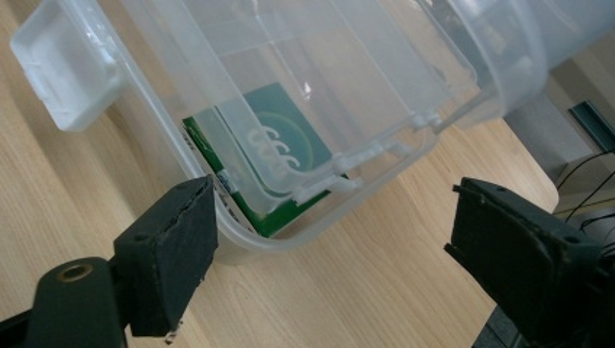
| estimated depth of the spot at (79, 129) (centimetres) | 18 |
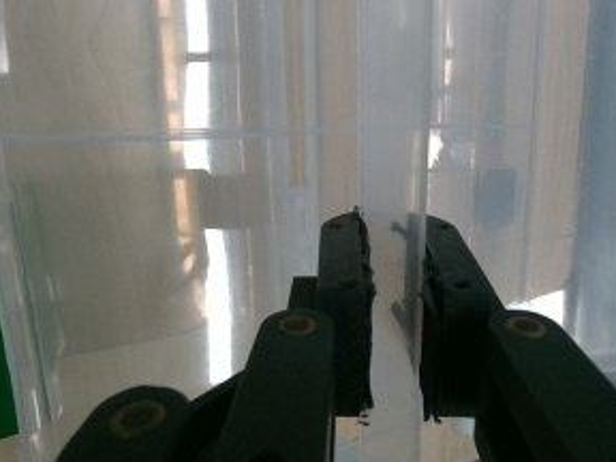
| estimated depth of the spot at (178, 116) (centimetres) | 25 |
